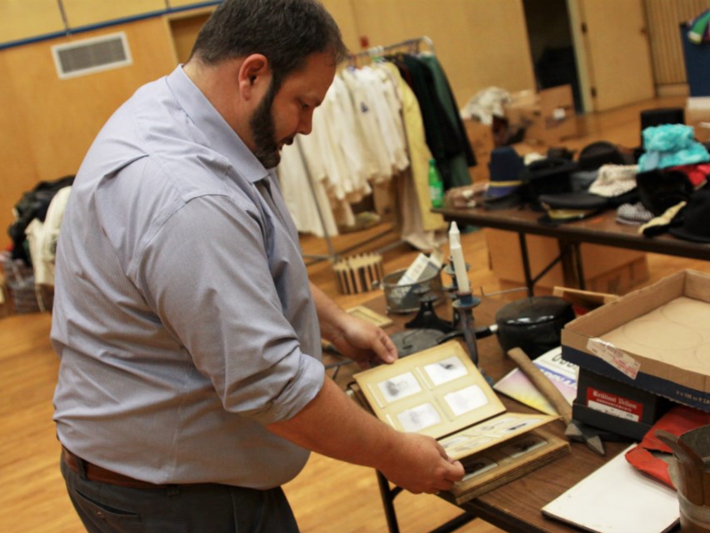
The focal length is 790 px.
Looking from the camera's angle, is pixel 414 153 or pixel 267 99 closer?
pixel 267 99

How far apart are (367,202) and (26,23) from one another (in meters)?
3.67

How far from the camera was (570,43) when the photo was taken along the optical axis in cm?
1147

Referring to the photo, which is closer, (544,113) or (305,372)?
(305,372)

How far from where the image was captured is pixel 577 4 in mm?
10556

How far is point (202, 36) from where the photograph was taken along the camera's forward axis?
131 cm

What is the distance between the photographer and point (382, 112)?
577cm

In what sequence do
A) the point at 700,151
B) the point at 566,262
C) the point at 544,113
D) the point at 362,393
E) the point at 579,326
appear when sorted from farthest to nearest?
the point at 544,113 > the point at 566,262 > the point at 700,151 > the point at 362,393 > the point at 579,326

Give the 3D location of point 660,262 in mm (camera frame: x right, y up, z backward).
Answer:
(1876, 26, -4838)

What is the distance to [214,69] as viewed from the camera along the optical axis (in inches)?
50.7

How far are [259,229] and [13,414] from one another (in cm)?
401

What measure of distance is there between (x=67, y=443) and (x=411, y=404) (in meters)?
0.69

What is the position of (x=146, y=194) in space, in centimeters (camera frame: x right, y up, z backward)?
(-30, 10, -115)

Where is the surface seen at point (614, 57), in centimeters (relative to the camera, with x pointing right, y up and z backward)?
(356, 286, -1081)

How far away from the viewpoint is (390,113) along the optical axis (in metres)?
5.82

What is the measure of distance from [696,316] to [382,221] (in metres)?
6.31

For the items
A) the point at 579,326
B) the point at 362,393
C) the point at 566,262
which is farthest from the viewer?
the point at 566,262

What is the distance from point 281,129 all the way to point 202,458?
57 centimetres

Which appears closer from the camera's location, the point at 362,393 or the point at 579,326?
the point at 579,326

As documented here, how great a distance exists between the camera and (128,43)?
7.68 meters

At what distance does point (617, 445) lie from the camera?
144 centimetres

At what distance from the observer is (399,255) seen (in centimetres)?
628

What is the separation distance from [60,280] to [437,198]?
3.12m
